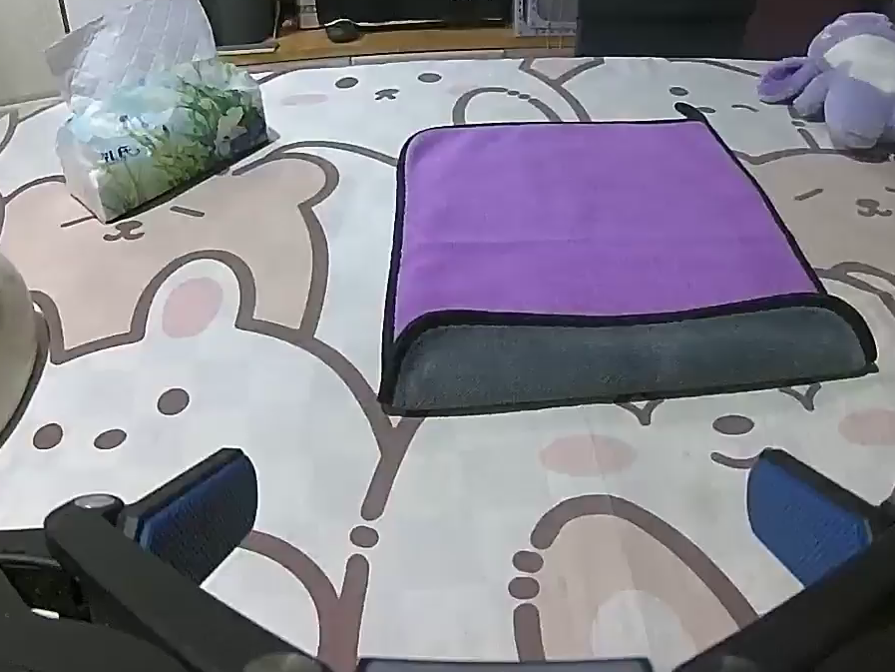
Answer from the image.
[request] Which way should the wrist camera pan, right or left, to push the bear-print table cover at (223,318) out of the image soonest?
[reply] right
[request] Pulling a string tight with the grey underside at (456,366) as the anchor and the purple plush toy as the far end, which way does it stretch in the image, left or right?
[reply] right
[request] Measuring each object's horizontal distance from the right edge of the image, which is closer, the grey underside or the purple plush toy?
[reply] the purple plush toy
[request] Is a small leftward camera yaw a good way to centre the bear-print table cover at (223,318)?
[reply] yes
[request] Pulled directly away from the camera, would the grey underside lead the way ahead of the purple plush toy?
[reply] no
